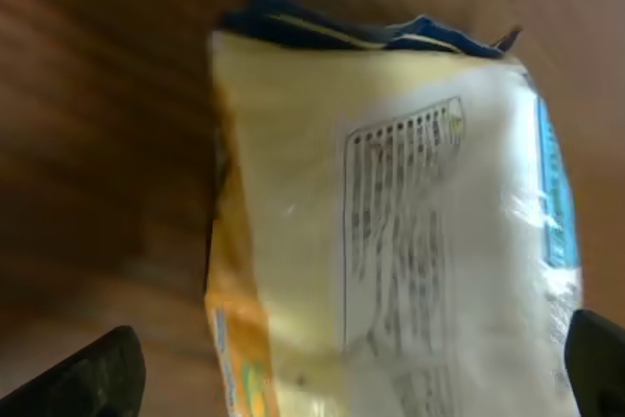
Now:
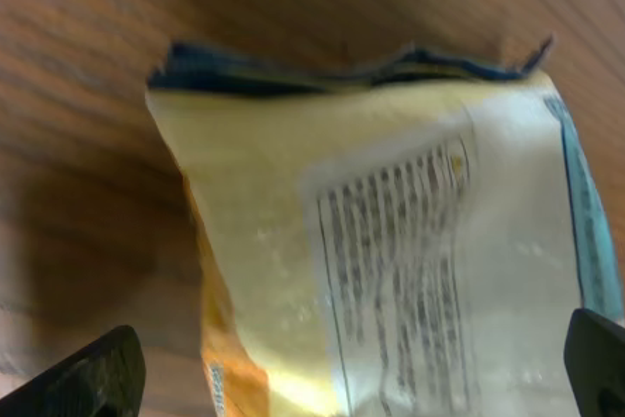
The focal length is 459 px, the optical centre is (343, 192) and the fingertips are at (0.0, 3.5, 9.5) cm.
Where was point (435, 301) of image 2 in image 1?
[423, 249]
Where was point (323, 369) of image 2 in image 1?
[327, 307]
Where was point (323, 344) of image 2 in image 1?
[331, 282]
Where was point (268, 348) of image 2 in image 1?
[280, 285]
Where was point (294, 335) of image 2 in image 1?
[307, 272]
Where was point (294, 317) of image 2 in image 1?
[309, 254]
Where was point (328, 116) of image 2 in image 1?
[358, 69]
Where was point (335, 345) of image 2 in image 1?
[341, 284]
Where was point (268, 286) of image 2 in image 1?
[291, 222]
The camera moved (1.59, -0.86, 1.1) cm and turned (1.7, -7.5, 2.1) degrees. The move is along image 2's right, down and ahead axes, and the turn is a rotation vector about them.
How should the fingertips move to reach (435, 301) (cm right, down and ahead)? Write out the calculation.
In image 1: (423, 249)
Lens distortion: small
Corrected for the turn = (423, 249) rotated by (-1.7, 7.5, -2.1) degrees = (490, 261)
Disparity in x = 490 − 435 = 55 px
Pixels from centre = 490 − 343 = 147 px
Depth = (focal length × move right − pixels from centre × move ahead) / disparity = (459 × 1.59 − 147 × 1.1) / 55 = (729.81 − 161.7) / 55 = 568.11 / 55 = 10.3 cm
Right of the camera = (x − centre x) × depth / focal length = (435 − 343) × 10.3 / 459 = 2.1 cm
Down from the camera = (y − centre y) × depth / focal length = (301 − 192) × 10.3 / 459 = 2.4 cm
From the fingertips = (right, down, depth) − fingertips = (2.1, 2.4, 10.3) − (0.0, 3.5, 9.5) = (2.1, -1.1, 0.8) cm
If I closed now, would that point be between the fingertips? maybe
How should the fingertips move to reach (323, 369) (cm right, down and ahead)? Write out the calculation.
In image 1: (327, 307)
Lens distortion: small
Corrected for the turn = (327, 307) rotated by (-1.7, 7.5, -2.1) degrees = (392, 322)
Disparity in x = 392 − 323 = 69 px
Pixels from centre = 392 − 343 = 49 px
Depth = (focal length × move right − pixels from centre × move ahead) / disparity = (459 × 1.59 − 49 × 1.1) / 69 = (729.81 − 53.9) / 69 = 675.91 / 69 = 9.8 cm
Right of the camera = (x − centre x) × depth / focal length = (323 − 343) × 9.8 / 459 = -0.4 cm
Down from the camera = (y − centre y) × depth / focal length = (369 − 192) × 9.8 / 459 = 3.8 cm
From the fingertips = (right, down, depth) − fingertips = (-0.4, 3.8, 9.8) − (0.0, 3.5, 9.5) = (-0.4, 0.3, 0.3) cm
If I closed now, would that point be between the fingertips? yes
